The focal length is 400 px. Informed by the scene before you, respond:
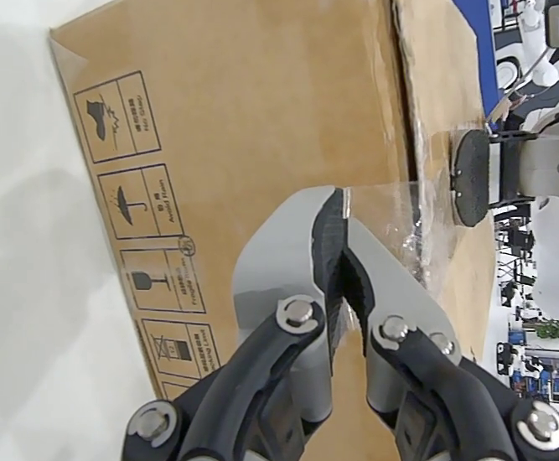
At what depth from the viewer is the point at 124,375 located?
22.0 cm

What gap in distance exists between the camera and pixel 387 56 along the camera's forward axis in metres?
0.124

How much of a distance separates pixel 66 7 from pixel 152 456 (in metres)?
0.214

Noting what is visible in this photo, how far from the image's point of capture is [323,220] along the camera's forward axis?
4.37 inches

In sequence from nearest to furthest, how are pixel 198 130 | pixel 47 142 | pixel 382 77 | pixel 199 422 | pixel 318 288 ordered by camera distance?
pixel 199 422, pixel 318 288, pixel 382 77, pixel 198 130, pixel 47 142

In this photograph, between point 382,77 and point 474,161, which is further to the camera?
point 474,161

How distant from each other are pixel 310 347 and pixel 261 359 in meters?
0.011

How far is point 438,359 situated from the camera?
2.97 inches

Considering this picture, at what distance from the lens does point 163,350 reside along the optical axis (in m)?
0.220

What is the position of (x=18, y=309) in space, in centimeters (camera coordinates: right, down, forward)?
(-10.8, 3.3, 18.2)

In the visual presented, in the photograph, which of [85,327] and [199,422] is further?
[85,327]

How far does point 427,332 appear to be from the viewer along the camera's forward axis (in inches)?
3.32

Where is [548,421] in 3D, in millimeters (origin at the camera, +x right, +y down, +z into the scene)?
(47, 34, 63)

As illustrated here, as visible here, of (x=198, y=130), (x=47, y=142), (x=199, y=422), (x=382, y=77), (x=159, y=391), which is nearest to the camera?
(x=199, y=422)

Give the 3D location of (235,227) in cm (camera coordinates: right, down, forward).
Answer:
(-1.8, -0.1, 17.3)

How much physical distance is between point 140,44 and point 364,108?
0.326 feet

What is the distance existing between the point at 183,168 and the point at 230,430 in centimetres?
12.8

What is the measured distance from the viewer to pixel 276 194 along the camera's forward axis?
15.7cm

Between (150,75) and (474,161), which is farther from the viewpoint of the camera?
(474,161)

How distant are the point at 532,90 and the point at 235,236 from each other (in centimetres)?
233.3

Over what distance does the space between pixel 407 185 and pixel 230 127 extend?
7.2cm

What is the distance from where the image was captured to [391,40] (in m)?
0.127

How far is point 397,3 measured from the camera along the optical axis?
0.123m
